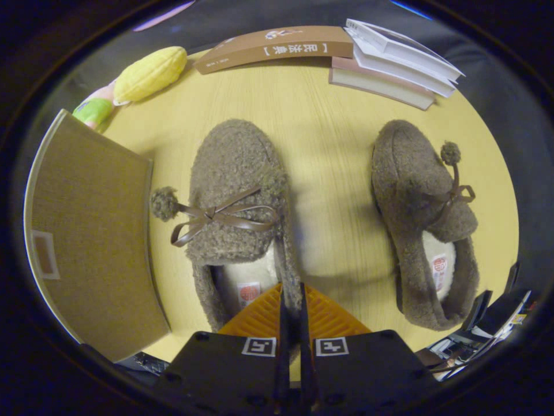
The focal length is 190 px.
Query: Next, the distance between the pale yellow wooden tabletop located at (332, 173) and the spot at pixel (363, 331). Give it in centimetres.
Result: 16.6 cm
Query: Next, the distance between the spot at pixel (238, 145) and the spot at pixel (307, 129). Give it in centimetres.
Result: 9.4 cm
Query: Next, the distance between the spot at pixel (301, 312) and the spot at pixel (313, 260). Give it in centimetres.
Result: 8.3 cm
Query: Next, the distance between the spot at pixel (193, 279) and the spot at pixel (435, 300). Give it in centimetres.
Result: 23.3 cm
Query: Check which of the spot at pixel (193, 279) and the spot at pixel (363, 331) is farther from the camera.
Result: the spot at pixel (193, 279)
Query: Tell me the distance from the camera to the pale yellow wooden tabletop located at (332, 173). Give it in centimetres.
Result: 18.9 cm
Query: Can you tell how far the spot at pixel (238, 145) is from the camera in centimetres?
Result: 15.5 cm
